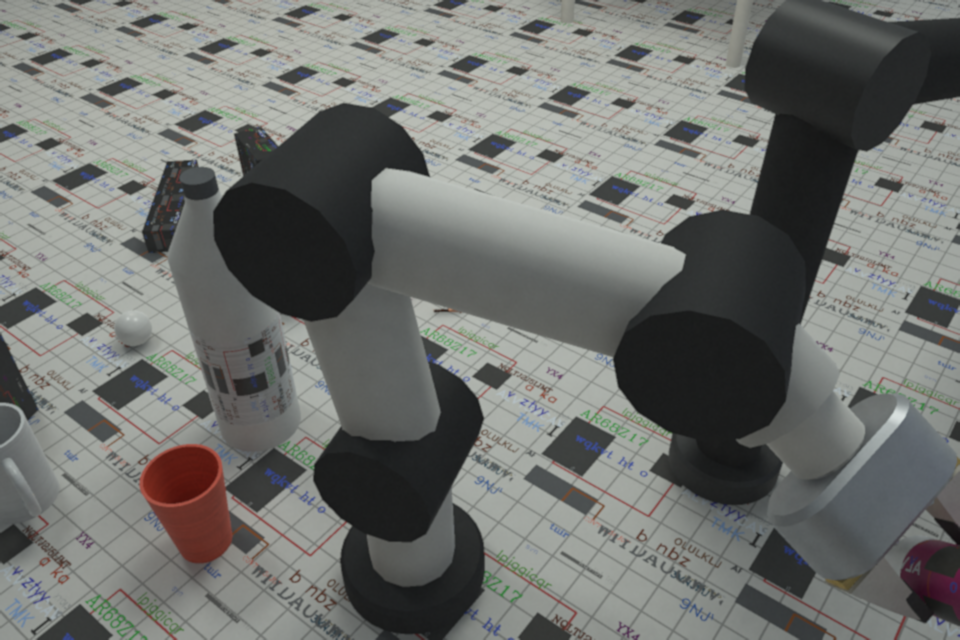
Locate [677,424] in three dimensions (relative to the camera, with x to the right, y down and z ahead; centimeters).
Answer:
(12.1, 6.4, 52.2)

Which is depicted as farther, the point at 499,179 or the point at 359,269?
the point at 499,179

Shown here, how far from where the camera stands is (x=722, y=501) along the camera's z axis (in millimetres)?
841

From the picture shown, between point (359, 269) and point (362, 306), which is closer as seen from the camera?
point (359, 269)

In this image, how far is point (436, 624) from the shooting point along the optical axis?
29.10 inches

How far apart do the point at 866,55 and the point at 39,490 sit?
81.6 cm

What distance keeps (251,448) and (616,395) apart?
15.94 inches

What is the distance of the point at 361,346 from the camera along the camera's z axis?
57.2cm

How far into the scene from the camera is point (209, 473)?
79.8cm

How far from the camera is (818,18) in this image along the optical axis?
0.59m

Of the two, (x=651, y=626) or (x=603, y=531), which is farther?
(x=603, y=531)

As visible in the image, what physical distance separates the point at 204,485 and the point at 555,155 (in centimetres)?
80.9

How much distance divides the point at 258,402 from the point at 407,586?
25.1 centimetres

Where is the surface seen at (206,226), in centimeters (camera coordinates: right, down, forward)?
(-24.0, -8.2, 74.9)

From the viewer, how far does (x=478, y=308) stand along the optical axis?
1.726ft

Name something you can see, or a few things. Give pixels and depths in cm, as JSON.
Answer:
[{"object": "ball", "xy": [133, 328], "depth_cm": 101.2}, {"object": "box", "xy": [166, 207], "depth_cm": 120.9}]

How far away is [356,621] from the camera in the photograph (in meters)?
0.76

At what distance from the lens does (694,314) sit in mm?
467
